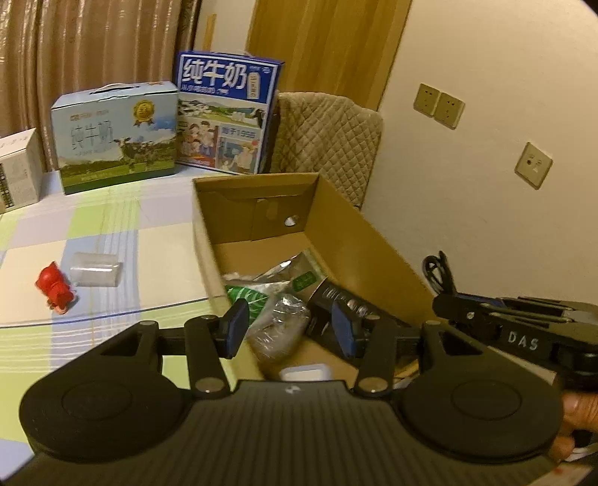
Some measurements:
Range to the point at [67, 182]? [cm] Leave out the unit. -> 44.2
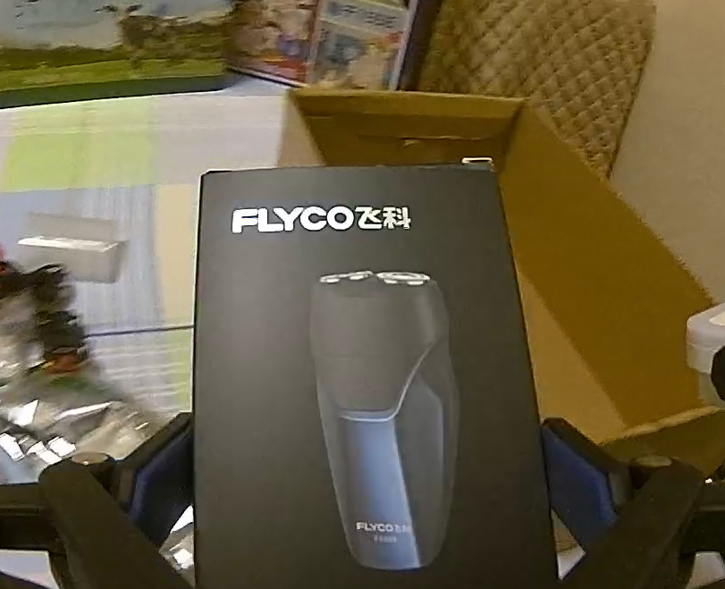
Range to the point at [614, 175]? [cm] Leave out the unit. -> 107.6
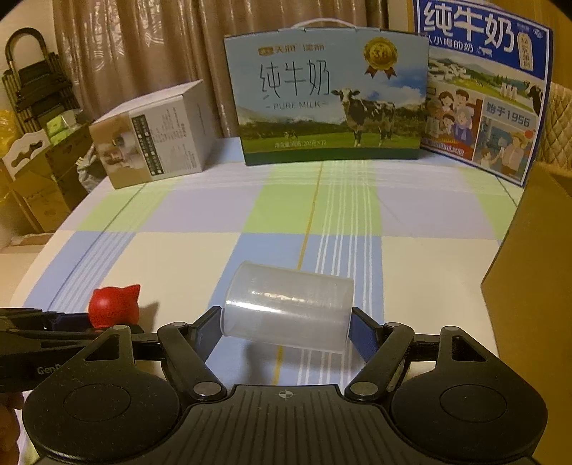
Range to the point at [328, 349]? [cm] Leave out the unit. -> 12.6
